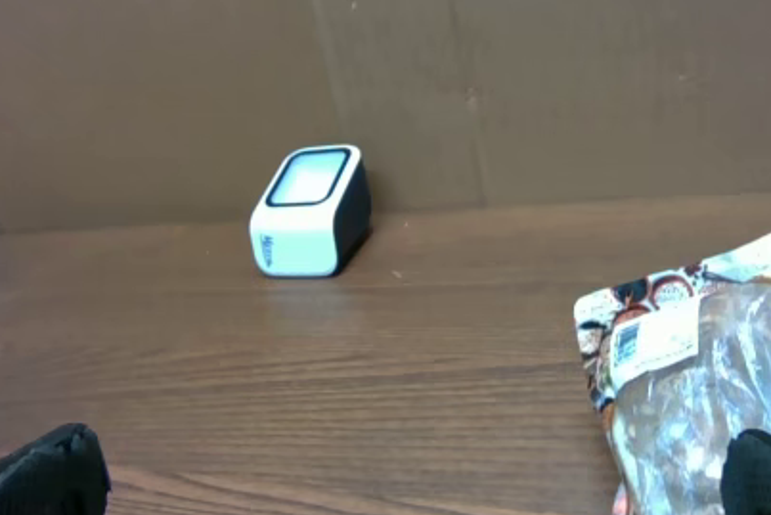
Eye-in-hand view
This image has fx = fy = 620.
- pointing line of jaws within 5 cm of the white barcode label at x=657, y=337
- no
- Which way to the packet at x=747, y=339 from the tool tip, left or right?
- right
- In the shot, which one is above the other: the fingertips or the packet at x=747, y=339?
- the packet at x=747, y=339
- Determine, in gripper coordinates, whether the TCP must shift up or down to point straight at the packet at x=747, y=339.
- down
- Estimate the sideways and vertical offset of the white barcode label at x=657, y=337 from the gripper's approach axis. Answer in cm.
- right by 9.7 cm, down by 8.2 cm
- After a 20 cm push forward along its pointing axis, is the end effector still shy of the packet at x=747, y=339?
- no
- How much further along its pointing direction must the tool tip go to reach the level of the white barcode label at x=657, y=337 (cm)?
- about 15.3 cm
